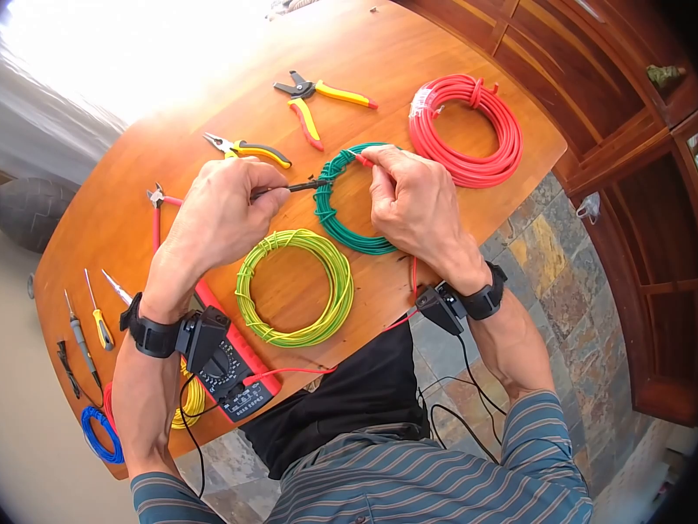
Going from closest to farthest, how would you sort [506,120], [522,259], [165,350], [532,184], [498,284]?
[165,350] < [498,284] < [506,120] < [532,184] < [522,259]

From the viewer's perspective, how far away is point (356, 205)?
32.8 cm

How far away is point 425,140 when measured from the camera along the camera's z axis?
0.304 m

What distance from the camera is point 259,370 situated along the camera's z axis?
0.904 feet

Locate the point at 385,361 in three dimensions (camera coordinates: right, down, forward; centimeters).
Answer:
(7.2, 19.1, 48.8)

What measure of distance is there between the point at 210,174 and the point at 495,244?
113.9 centimetres

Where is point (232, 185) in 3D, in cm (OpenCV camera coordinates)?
(-8.9, -6.0, 18.6)

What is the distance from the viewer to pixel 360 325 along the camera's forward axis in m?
0.308

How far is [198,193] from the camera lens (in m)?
0.183

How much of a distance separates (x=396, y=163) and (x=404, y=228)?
2.40 inches

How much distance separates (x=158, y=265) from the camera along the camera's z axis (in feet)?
0.561

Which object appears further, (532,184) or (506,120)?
(532,184)

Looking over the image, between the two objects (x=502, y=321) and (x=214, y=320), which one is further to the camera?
(x=502, y=321)

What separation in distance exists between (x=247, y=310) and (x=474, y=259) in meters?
0.255

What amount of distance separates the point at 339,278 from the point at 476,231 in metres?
0.187

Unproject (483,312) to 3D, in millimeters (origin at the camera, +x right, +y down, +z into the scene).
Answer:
(141, 52, 250)

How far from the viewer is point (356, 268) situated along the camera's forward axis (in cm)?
31.7

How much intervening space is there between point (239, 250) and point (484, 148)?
34.9cm

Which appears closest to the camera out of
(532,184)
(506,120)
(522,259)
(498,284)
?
(498,284)

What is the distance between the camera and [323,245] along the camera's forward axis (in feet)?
1.002

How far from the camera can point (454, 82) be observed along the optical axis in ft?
0.980

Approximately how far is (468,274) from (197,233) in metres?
0.236
